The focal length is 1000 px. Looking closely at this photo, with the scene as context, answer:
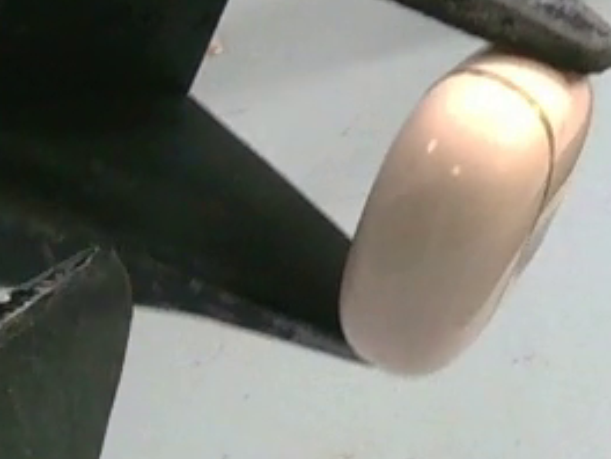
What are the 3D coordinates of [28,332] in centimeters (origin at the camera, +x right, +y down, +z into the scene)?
(-3.1, 1.1, 11.9)

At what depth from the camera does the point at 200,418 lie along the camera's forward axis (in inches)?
18.54

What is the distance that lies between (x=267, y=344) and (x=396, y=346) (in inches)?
13.04

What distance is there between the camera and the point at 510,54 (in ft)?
0.458

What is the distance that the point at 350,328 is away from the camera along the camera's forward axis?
153mm

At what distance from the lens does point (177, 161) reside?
0.185 m

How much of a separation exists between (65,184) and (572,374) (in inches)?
12.65

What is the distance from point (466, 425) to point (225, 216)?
290mm

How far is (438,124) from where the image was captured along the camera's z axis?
13.3cm

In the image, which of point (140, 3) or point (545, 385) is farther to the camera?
point (545, 385)

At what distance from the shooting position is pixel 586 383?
43.4 centimetres

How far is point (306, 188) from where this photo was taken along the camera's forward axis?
0.512 meters

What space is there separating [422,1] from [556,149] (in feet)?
0.091

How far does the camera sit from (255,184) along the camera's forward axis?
0.616 ft

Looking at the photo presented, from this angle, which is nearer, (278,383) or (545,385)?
(545,385)

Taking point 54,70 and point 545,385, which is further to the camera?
point 545,385

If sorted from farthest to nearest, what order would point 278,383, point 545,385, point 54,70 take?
point 278,383 → point 545,385 → point 54,70

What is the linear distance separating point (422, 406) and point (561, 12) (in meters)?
0.326

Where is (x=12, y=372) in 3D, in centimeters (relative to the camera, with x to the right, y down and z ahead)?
(-3.1, 1.5, 11.5)

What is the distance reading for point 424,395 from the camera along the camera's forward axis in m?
0.450

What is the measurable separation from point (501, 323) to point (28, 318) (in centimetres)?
35.9

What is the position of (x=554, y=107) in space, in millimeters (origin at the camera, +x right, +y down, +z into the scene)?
(35, -17, 135)

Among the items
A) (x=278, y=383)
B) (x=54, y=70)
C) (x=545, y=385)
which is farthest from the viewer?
(x=278, y=383)
